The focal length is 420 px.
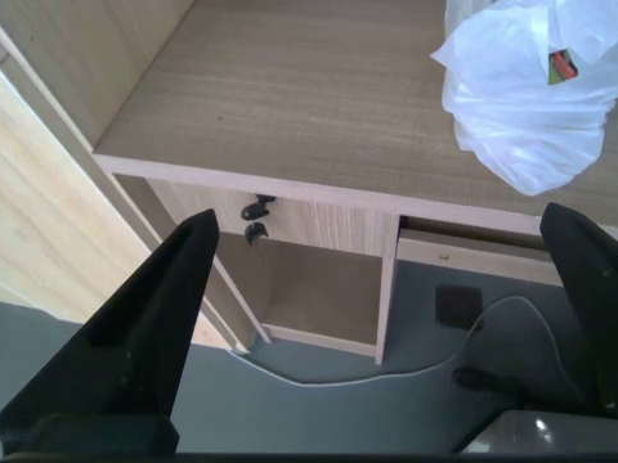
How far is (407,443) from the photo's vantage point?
2.852 ft

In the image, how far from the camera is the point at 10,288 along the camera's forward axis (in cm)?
87.3

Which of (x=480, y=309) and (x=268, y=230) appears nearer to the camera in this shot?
(x=268, y=230)

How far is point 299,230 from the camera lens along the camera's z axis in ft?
1.601

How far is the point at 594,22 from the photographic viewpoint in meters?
0.258

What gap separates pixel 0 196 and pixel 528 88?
57.8 centimetres

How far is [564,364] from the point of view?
910 millimetres

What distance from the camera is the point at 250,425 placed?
3.029 ft

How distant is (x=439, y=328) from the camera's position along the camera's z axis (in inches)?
38.91

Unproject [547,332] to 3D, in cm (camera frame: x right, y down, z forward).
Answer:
(56.6, 24.0, 95.3)

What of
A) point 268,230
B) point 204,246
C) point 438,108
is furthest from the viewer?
point 268,230

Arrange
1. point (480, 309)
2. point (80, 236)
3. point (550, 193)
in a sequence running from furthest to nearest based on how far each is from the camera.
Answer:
point (480, 309)
point (80, 236)
point (550, 193)

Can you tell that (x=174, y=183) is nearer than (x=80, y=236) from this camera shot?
Yes

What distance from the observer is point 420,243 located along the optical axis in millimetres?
453

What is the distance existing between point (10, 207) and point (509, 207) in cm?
57.9

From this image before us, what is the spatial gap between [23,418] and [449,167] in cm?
36.9

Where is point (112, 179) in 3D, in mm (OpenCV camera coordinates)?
(-213, -57, 473)

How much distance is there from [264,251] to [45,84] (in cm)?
53.4

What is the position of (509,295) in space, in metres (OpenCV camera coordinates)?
(0.498, 0.158, 1.010)

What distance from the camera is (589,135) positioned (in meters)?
0.313

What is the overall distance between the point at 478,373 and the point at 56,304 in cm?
92.1

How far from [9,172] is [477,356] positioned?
92.1 centimetres

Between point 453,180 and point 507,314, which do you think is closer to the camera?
point 453,180
